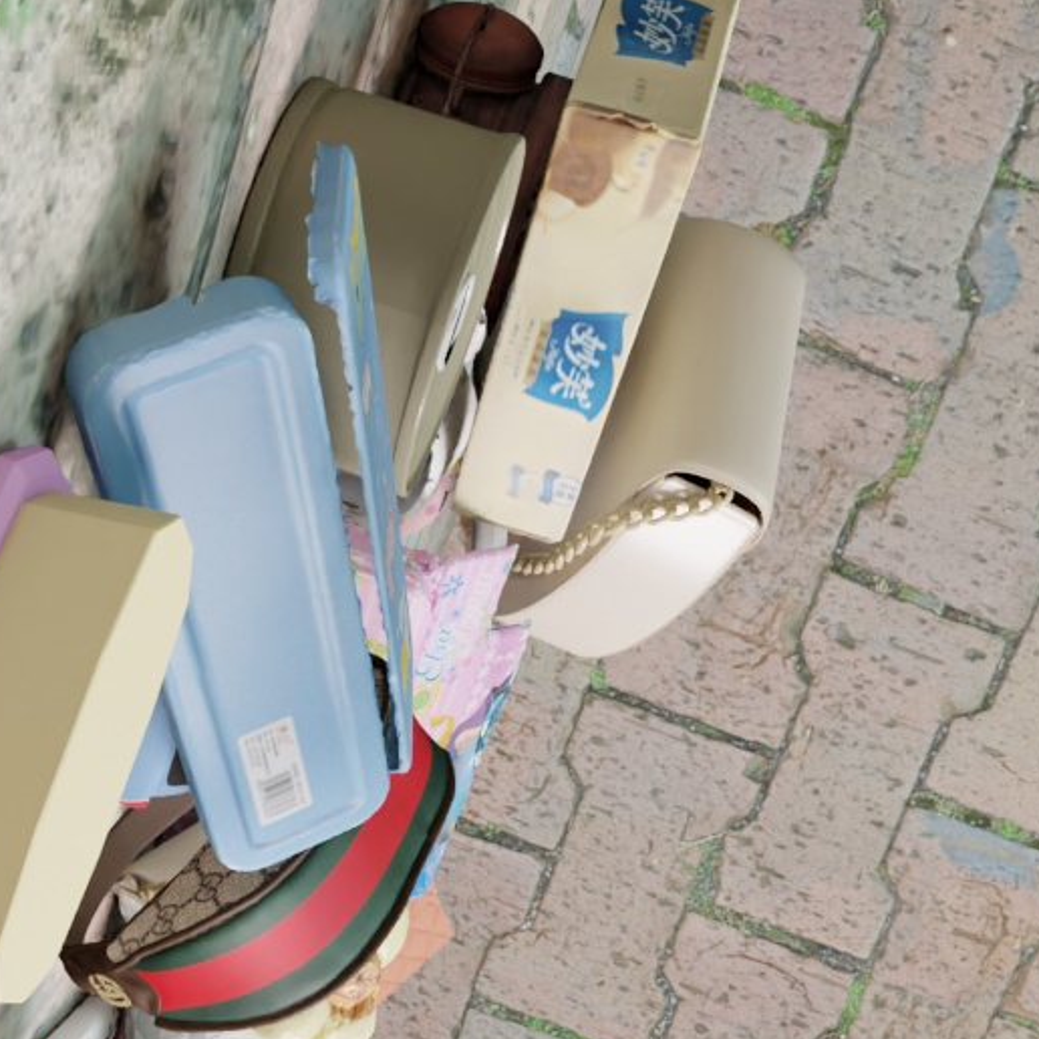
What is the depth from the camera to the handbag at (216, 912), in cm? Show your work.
Opposite edges: (66, 970), (456, 772)
Physical span across the line of sight ≈ 15.9 cm
Span in pixels = √((456 - 66)² + (970 - 772)²) = 437 px
Focal length ≈ 1850 px
Depth = focal length · physical span / span in pixels = 1850 · 15.9 / 437 = 67.3 cm
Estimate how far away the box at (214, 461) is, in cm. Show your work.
Opposite edges: (341, 146), (241, 871)
Physical span across the line of sight ≈ 20.8 cm
Span in pixels = √((341 - 241)² + (871 - 146)²) = 732 px
Depth = focal length · physical span / span in pixels = 1850 · 20.8 / 732 = 52.6 cm
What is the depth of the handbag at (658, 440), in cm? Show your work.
Opposite edges: (780, 242), (577, 657)
Physical span across the line of sight ≈ 23.8 cm
Span in pixels = √((780 - 577)² + (657 - 242)²) = 462 px
Depth = focal length · physical span / span in pixels = 1850 · 23.8 / 462 = 95.3 cm
